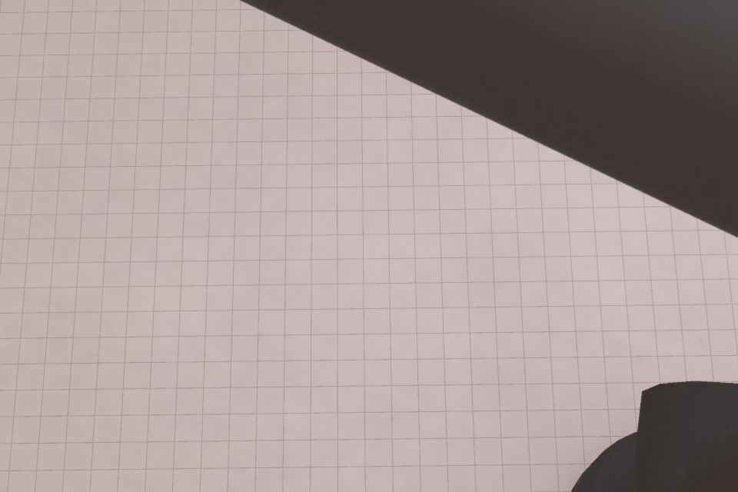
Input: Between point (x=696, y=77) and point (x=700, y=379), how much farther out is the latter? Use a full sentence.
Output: Depth-wise, point (x=700, y=379) exceeds point (x=696, y=77) by 32.9 centimetres.
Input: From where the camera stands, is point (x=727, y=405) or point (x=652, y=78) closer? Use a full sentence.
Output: Of point (x=652, y=78) and point (x=727, y=405), the one nearer the lens is point (x=652, y=78).
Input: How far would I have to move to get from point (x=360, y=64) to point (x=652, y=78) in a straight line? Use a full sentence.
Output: The distance separating point (x=360, y=64) and point (x=652, y=78) is roughly 38.9 centimetres.
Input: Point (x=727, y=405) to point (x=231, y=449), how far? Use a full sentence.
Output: The vector from point (x=727, y=405) to point (x=231, y=449) has a length of 22.8 centimetres.
